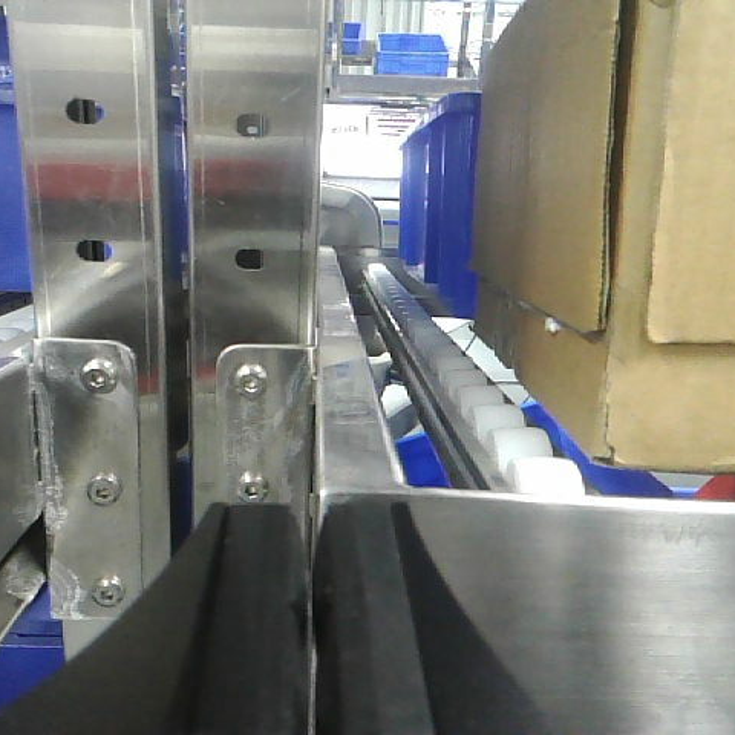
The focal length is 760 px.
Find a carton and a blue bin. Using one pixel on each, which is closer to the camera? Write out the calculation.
Carton: at (637, 261), depth ≈ 26.1 cm
Blue bin: at (440, 146), depth ≈ 66.6 cm
Comparison: 26.1 < 66.6
Closer to the camera: carton
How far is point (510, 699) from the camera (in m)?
0.069
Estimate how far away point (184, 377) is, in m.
0.305
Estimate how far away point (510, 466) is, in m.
0.292
